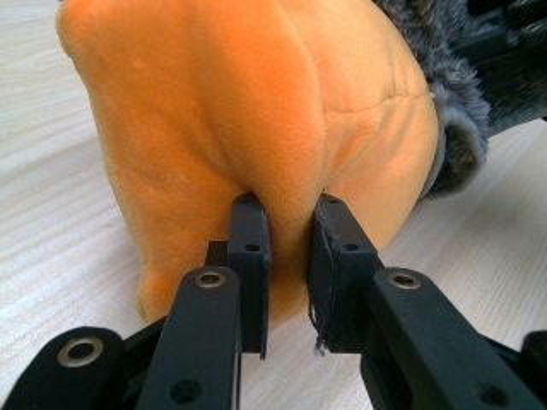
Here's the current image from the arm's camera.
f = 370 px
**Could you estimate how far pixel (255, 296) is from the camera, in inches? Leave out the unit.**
3.1

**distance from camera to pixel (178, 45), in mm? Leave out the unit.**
84

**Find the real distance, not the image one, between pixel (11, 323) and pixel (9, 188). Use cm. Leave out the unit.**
6.5

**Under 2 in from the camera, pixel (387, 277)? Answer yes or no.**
No.

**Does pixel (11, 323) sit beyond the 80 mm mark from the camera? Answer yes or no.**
Yes.

